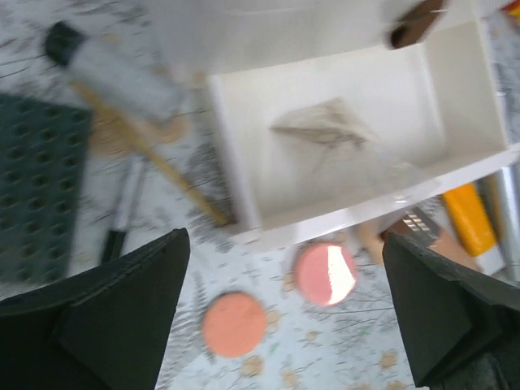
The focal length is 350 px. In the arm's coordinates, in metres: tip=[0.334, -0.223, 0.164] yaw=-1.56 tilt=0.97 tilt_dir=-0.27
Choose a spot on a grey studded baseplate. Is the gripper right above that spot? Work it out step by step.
Grey studded baseplate: pixel (15, 137)
Where the gripper would land: (243, 233)
Gap right in the picture ~ -0.140 m
Gap up in the picture ~ 0.064 m
Picture right, in the arm's axes = (cos(yaw), sin(yaw)) = (cos(-1.56), sin(-1.56)) = (0.011, -1.000)
Picture up, in the arm's axes = (-sin(yaw), cos(yaw)) = (1.000, 0.011)
Move = gap right * picture right + gap up * picture up = -0.140 * (0.011, -1.000) + 0.064 * (1.000, 0.011) = (0.062, 0.141) m
Goal = tip + move = (0.334, -0.223) + (0.062, 0.141) = (0.396, -0.082) m
Distance to move = sqrt(0.062**2 + 0.141**2) = 0.154 m
Lined up (within 0.02 m)? 0.154 >= 0.02, so no
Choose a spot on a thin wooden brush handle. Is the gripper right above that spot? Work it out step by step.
Thin wooden brush handle: pixel (132, 137)
Where the gripper would land: (243, 233)
Gap right in the picture ~ -0.068 m
Gap up in the picture ~ 0.071 m
Picture right, in the arm's axes = (cos(yaw), sin(yaw)) = (cos(-1.56), sin(-1.56)) = (0.011, -1.000)
Picture up, in the arm's axes = (-sin(yaw), cos(yaw)) = (1.000, 0.011)
Move = gap right * picture right + gap up * picture up = -0.068 * (0.011, -1.000) + 0.071 * (1.000, 0.011) = (0.070, 0.069) m
Goal = tip + move = (0.334, -0.223) + (0.070, 0.069) = (0.404, -0.154) m
Distance to move = sqrt(0.070**2 + 0.069**2) = 0.098 m
Lined up (within 0.02 m)? 0.098 >= 0.02, so no
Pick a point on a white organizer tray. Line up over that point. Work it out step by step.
White organizer tray: pixel (419, 89)
Where the gripper would land: (243, 233)
Gap right in the picture ~ 0.198 m
Gap up in the picture ~ 0.139 m
Picture right, in the arm's axes = (cos(yaw), sin(yaw)) = (cos(-1.56), sin(-1.56)) = (0.011, -1.000)
Picture up, in the arm's axes = (-sin(yaw), cos(yaw)) = (1.000, 0.011)
Move = gap right * picture right + gap up * picture up = 0.198 * (0.011, -1.000) + 0.139 * (1.000, 0.011) = (0.141, -0.196) m
Goal = tip + move = (0.334, -0.223) + (0.141, -0.196) = (0.475, -0.419) m
Distance to move = sqrt(0.141**2 + (-0.196)**2) = 0.241 m
Lined up to begin with (within 0.02 m)? 0.241 >= 0.02, so no
